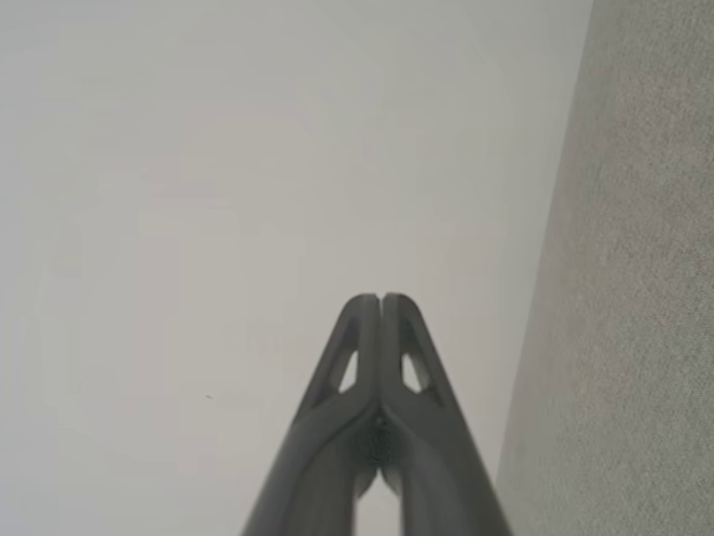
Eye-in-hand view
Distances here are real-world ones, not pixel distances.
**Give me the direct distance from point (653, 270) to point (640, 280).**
about 1.3 cm

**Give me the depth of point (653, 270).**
about 24.9 cm

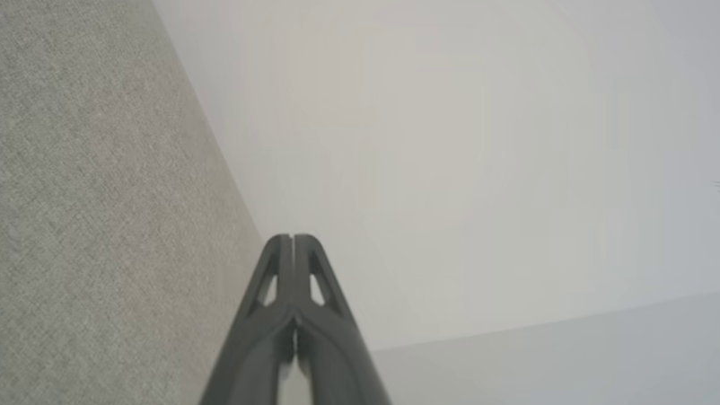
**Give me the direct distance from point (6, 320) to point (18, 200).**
about 4.7 cm

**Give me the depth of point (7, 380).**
about 14.7 cm

